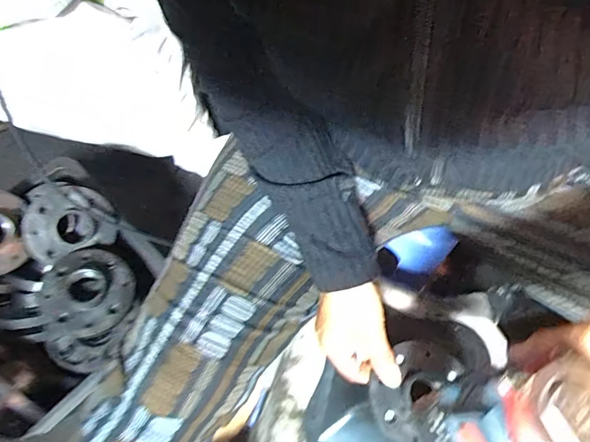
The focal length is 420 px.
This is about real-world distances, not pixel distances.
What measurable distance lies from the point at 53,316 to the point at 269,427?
0.866ft

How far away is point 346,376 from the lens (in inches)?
16.24

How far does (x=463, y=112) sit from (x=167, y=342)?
0.950ft

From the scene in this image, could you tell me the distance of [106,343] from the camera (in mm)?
444

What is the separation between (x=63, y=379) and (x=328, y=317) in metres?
0.306

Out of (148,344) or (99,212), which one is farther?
(99,212)

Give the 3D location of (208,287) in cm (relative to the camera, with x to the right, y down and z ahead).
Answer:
(-7.9, 6.0, 37.3)

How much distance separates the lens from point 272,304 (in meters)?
0.388

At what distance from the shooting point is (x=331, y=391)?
1.498 feet

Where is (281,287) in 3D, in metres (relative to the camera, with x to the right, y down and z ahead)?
(-0.013, 0.063, 0.394)

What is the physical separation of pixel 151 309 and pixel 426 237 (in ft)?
1.212

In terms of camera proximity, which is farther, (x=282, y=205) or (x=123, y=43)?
(x=123, y=43)

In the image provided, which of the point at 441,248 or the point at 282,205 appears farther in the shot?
the point at 441,248

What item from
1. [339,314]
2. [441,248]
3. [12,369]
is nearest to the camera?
[339,314]

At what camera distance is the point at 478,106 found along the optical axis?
0.663 feet

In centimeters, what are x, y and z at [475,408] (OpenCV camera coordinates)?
(9.5, 10.0, 23.0)

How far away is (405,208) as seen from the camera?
463 millimetres

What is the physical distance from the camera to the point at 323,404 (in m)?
0.456

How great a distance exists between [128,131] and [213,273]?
0.449 m

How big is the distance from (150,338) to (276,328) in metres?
0.116

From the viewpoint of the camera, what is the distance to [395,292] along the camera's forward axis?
20.35 inches

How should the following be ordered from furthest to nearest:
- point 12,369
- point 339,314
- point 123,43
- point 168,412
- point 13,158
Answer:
point 13,158, point 123,43, point 12,369, point 339,314, point 168,412

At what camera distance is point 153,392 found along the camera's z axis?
34.2 cm
